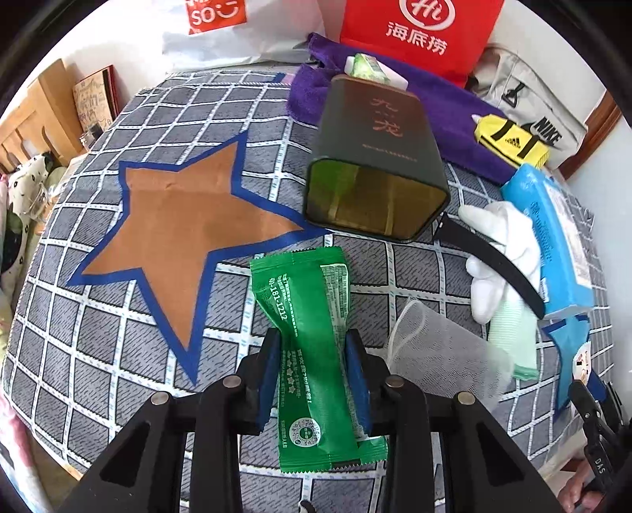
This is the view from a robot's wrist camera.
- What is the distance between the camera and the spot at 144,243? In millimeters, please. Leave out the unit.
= 140
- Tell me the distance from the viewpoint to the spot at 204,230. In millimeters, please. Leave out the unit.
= 149
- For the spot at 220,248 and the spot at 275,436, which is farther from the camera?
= spot at 220,248
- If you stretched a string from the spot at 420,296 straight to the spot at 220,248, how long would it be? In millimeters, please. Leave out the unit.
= 134
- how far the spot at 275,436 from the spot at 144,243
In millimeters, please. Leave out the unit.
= 150
